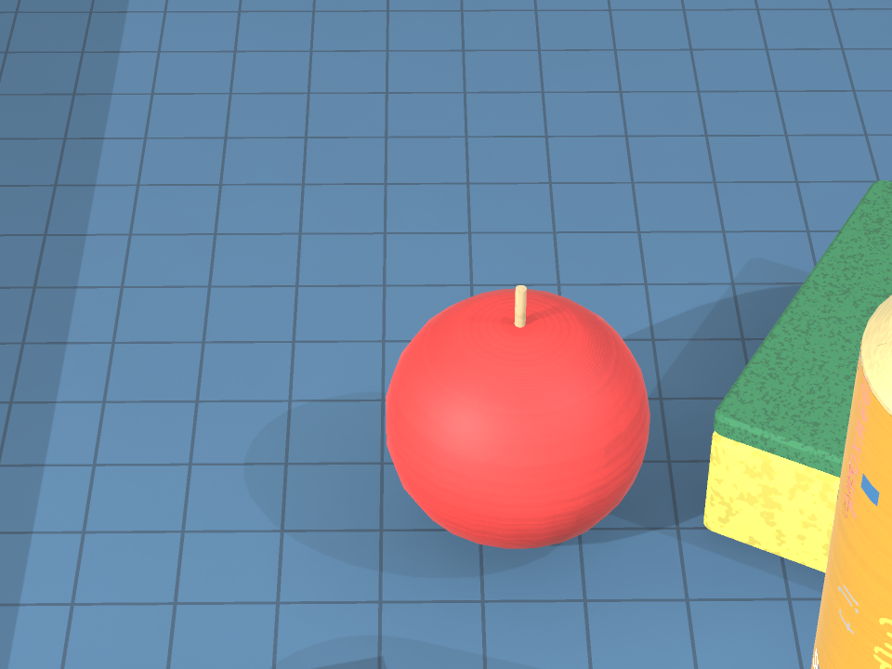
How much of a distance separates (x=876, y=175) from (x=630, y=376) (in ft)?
0.560

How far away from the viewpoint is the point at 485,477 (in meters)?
0.503

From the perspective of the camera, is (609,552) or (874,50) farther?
(874,50)

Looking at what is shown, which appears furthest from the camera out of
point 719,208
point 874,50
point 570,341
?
point 874,50

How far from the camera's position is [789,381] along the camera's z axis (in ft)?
1.730

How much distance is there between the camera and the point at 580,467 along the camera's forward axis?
505 millimetres

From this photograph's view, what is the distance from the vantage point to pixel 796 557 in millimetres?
531

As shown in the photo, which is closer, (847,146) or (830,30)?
(847,146)

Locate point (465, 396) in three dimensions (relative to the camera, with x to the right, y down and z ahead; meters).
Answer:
(0.004, 0.014, 0.503)

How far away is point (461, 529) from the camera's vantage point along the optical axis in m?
0.518

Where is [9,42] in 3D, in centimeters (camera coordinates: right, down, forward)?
(-13.6, -9.1, 70.9)

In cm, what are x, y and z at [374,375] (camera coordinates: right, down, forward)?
(-1.8, 1.1, 58.6)

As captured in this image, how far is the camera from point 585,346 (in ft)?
1.677

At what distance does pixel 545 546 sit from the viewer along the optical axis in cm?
53.8

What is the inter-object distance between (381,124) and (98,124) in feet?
0.274

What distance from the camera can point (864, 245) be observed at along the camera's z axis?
568mm

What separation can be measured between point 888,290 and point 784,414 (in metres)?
0.055

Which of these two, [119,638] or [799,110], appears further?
[799,110]

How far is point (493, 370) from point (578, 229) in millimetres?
138

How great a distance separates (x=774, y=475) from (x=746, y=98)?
0.197m

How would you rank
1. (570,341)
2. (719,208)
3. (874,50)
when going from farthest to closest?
1. (874,50)
2. (719,208)
3. (570,341)

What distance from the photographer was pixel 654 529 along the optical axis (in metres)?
0.543

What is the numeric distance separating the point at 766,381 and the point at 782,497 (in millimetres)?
27
